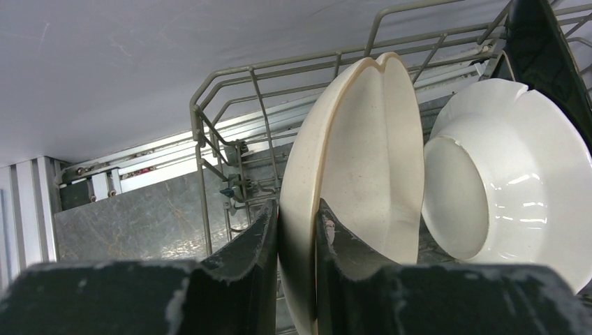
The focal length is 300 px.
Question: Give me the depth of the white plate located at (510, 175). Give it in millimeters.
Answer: 224 mm.

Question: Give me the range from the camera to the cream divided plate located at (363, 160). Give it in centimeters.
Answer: 22.1 cm.

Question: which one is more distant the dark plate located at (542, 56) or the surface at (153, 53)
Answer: The surface at (153, 53).

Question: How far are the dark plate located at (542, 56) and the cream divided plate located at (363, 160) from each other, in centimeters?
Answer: 15.0 cm.

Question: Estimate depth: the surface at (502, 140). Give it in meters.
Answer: 0.235 m.

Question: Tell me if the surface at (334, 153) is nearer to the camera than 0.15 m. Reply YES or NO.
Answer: NO.

